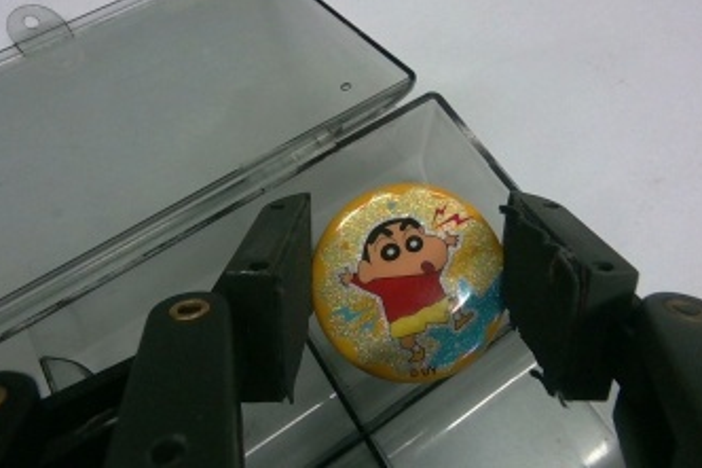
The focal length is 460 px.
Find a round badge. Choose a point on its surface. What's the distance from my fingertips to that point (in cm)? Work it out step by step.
Where the fingertips would meet: pixel (405, 244), depth: about 11.4 cm
Round badge: pixel (407, 261), depth: about 9.0 cm
Forward = object depth - fingertip depth = 9.0 - 11.4 = -2.4 cm
Right of the fingertips: about -0.2 cm
Down from the fingertips: about 0.2 cm
Straight-line distance = sqrt(forward^2 + right^2 + down^2) = sqrt((-2.4)^2 + (-0.2)^2 + 0.2^2) = 2.4 cm
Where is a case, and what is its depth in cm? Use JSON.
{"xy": [170, 111], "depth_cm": 17.1}
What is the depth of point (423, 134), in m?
0.169
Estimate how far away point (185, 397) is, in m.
0.052
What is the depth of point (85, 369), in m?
0.132
